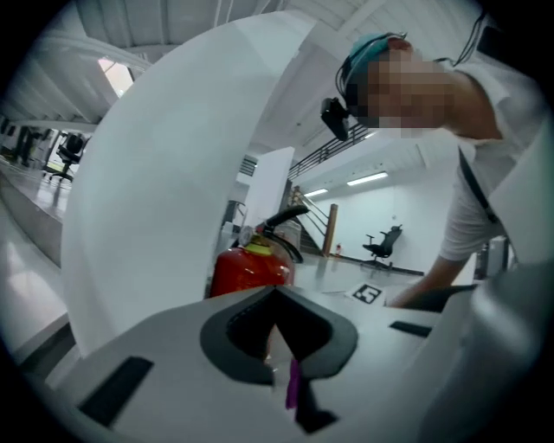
**Find the distance between point (256, 282) and the camera. In m, please.**
Close to 0.17 m.

**Estimate the true distance between point (253, 152) and point (339, 180). In m, please.**
My estimate is 4.44 m.

**Could you check if point (385, 175) is closer to the camera than 5 m? Reply YES or NO.**
YES.

